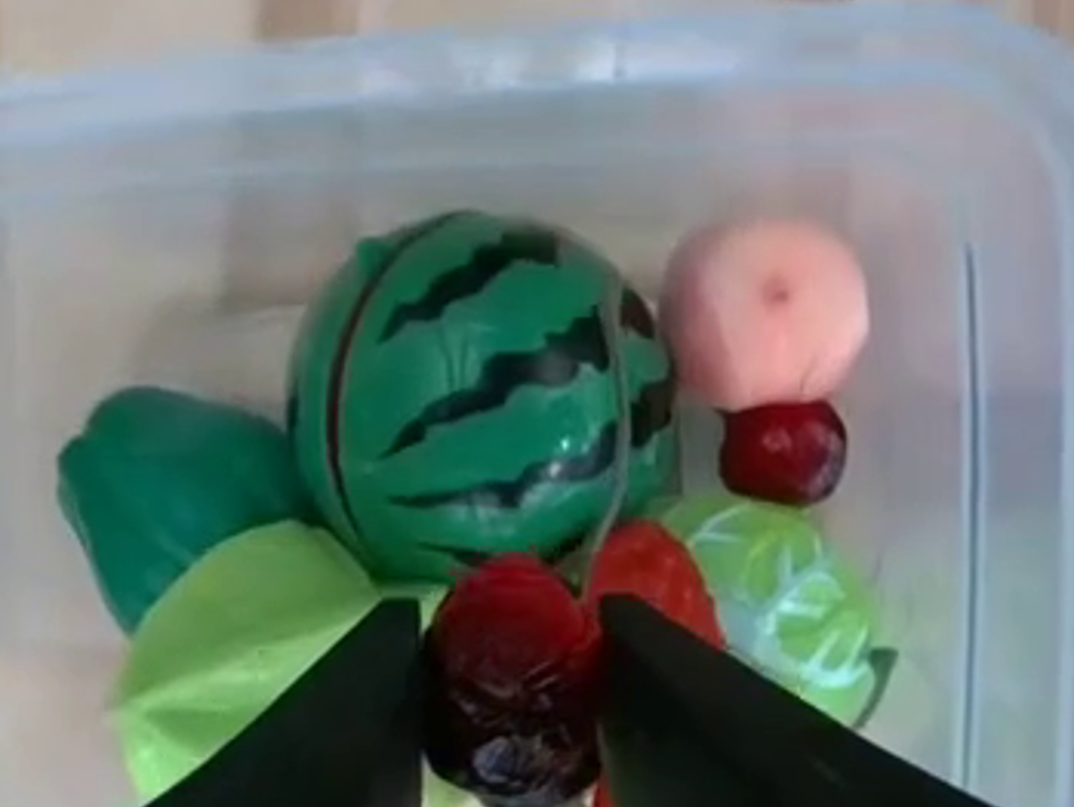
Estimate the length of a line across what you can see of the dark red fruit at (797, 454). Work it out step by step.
Physical size ≈ 2.0 cm
Opposite edges: (721, 454), (844, 454)
Size in the image = 844 - 721 = 123 px
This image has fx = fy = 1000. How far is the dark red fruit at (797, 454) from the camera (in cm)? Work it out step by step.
Depth = focal length · physical size / size in the image = 1000 · 2.0 / 123 = 16.3 cm
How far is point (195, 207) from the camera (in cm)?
19.9
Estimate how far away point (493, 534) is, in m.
0.140
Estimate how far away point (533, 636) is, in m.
0.099
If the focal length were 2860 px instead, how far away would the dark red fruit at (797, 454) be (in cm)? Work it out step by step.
Depth = focal length · physical size / size in the image = 2860 · 2.0 / 123 = 46.5 cm
